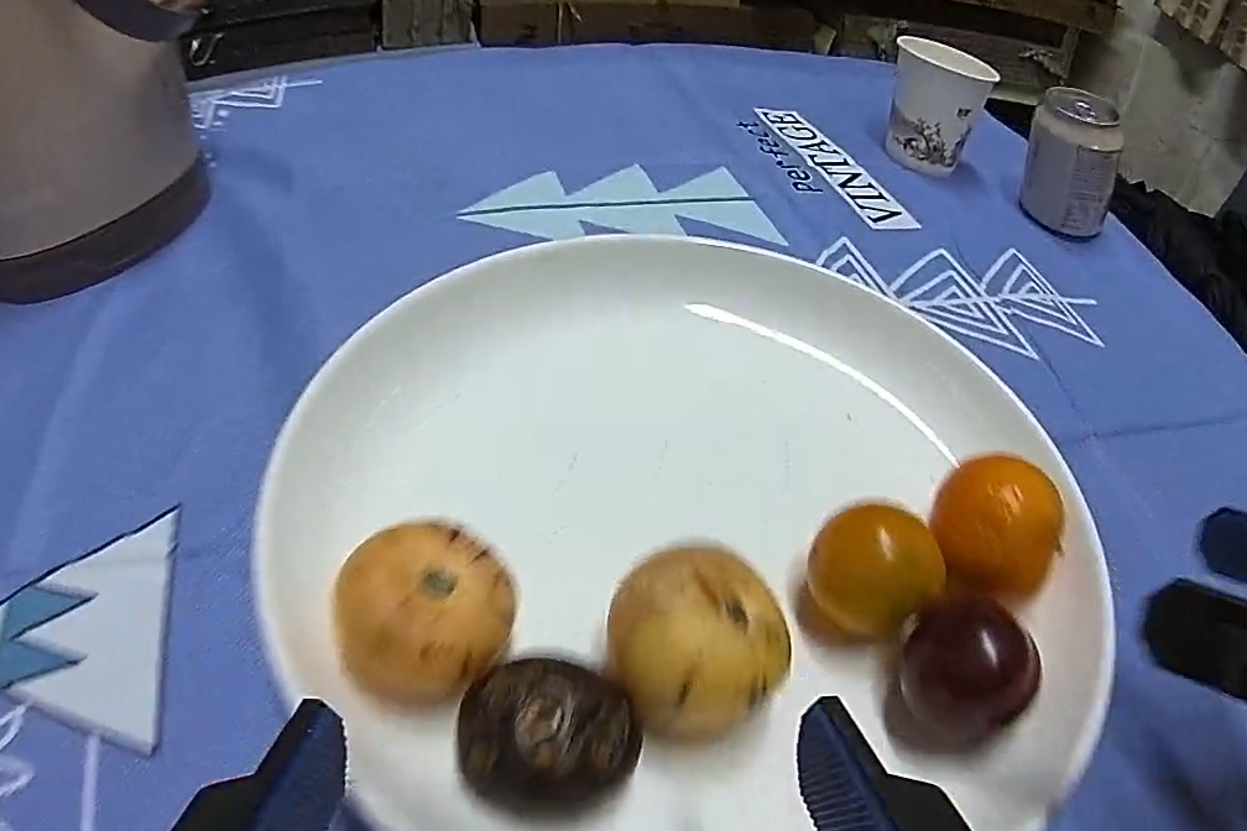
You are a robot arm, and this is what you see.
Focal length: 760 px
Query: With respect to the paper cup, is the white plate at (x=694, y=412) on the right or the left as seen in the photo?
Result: left
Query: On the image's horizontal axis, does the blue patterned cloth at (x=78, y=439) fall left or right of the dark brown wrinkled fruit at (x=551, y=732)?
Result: left
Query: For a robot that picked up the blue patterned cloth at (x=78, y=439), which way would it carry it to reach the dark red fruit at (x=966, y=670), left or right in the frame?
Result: right
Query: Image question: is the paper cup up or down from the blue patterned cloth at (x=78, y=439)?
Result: up
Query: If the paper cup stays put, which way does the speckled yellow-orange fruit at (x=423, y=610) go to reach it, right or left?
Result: right
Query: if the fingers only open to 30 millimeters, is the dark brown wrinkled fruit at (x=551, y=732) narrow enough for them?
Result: nope
